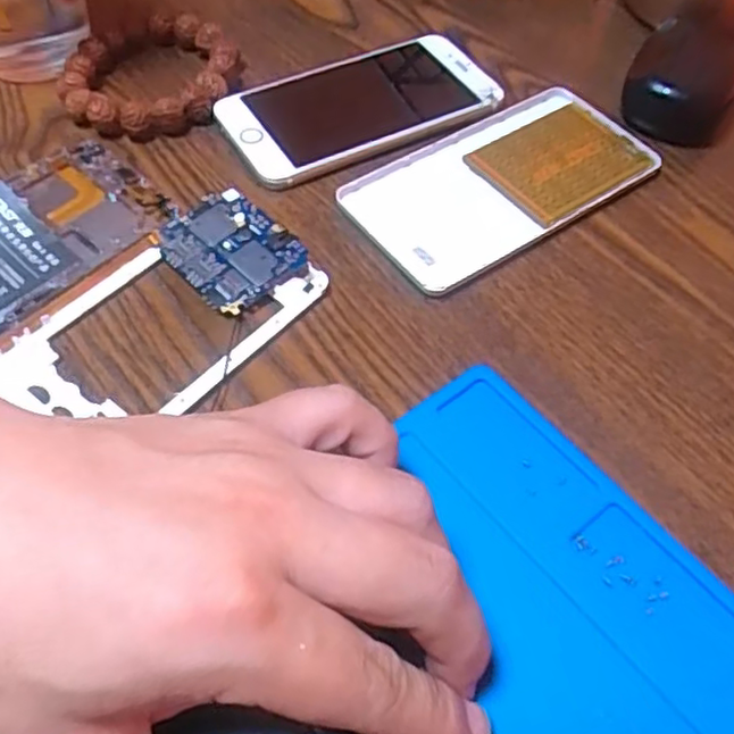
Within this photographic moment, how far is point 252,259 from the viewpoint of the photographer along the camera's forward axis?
0.301 metres

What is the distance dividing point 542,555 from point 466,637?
0.064m

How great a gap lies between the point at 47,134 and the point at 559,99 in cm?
24.9

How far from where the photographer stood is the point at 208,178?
13.26 inches

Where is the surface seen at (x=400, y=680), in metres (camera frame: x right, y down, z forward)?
(0.008, 0.076, 0.180)

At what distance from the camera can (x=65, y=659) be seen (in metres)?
0.156

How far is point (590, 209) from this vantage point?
13.15 inches

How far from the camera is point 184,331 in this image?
0.287m

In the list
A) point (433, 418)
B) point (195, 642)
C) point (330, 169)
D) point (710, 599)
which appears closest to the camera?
point (195, 642)

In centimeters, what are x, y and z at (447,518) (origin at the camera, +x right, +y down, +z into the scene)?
(2.7, 5.2, 25.1)

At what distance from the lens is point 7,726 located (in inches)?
6.50

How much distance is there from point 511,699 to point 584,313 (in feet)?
0.502

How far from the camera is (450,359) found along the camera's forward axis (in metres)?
0.286

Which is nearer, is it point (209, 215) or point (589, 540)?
point (589, 540)

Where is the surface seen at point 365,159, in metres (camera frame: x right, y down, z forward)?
(-0.001, -0.097, 0.345)

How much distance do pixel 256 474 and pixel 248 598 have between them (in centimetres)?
3.4

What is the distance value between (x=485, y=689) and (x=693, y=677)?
0.064 metres

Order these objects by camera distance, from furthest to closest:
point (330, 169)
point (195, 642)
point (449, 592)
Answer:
point (330, 169) → point (449, 592) → point (195, 642)

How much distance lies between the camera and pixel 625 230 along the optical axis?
0.332 m

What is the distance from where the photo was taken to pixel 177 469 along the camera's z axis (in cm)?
18.0

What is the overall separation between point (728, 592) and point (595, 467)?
57 mm

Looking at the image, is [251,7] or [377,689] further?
[251,7]

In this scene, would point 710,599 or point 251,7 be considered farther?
point 251,7
